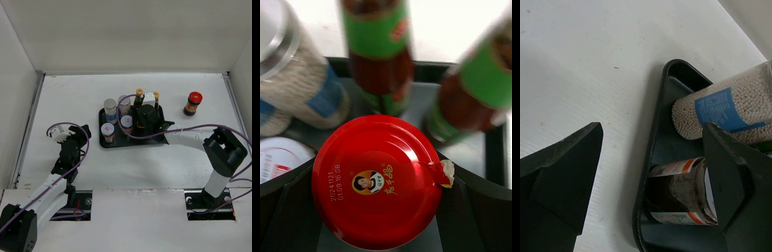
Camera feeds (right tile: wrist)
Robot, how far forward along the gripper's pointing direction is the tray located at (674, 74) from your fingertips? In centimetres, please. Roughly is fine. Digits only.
17
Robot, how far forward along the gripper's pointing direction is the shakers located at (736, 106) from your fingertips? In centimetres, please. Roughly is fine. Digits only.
8
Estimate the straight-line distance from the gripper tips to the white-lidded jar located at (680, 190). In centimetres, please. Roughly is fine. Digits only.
10
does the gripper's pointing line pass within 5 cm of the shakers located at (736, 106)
Nope
